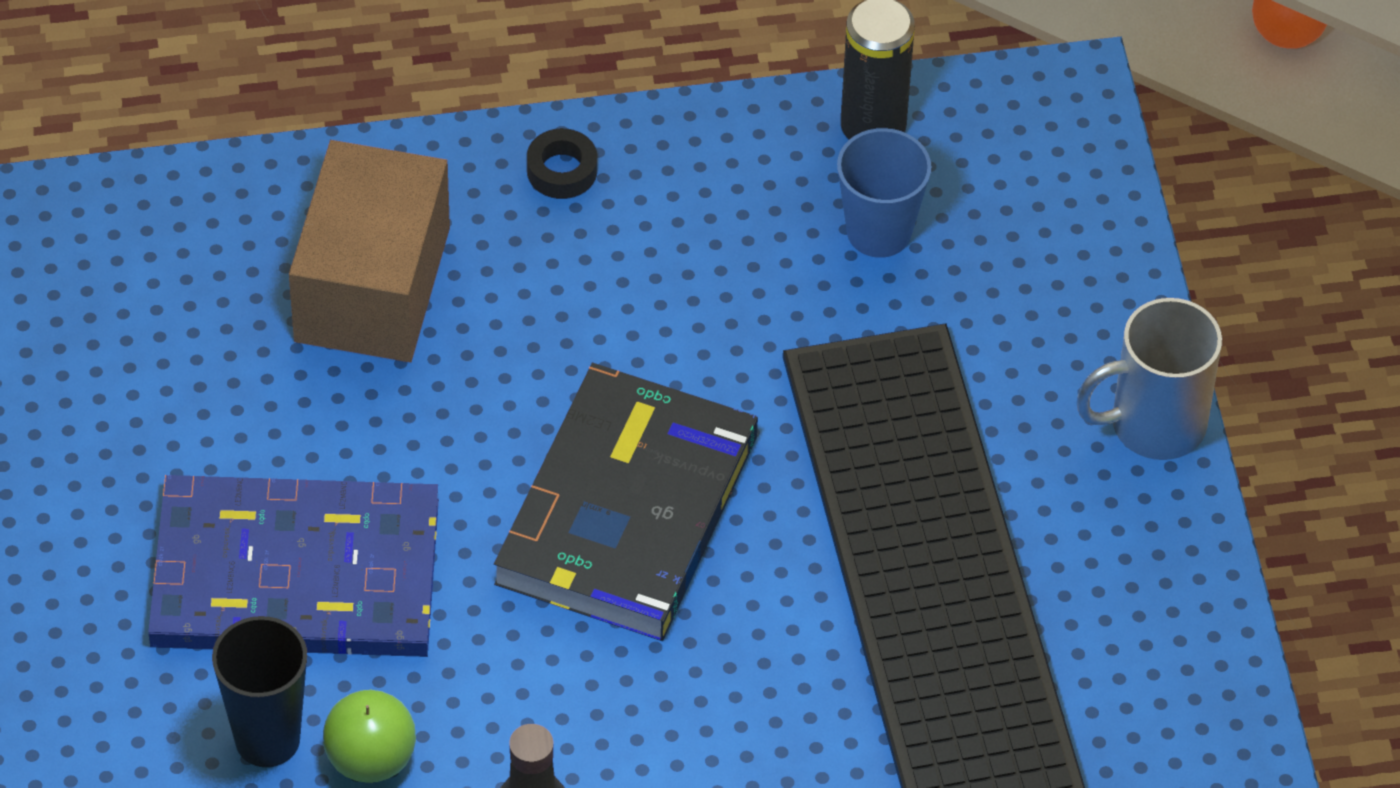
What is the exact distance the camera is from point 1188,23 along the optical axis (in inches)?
212.60

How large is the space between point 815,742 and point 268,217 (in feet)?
2.094

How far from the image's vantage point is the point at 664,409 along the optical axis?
3956mm

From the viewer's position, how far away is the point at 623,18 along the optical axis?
17.750 ft

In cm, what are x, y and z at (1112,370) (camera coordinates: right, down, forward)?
(31.0, -1.8, 390.5)

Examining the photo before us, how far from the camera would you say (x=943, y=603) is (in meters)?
3.878

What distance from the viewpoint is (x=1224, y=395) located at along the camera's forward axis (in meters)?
5.148

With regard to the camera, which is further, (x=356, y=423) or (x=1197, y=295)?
(x=1197, y=295)

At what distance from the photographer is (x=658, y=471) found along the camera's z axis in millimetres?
3923

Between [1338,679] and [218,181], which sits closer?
[218,181]

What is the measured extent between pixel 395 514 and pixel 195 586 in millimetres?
161

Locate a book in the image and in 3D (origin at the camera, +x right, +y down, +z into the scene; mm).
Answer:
[626, 501], at (-55, 81, 3907)

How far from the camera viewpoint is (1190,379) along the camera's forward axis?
3.889 meters

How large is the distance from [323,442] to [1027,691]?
0.576 meters

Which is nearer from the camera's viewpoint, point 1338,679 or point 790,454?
point 790,454

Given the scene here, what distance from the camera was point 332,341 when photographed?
13.154 feet

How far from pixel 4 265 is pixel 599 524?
1.750ft

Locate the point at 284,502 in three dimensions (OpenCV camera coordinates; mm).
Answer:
(-312, 82, 3912)
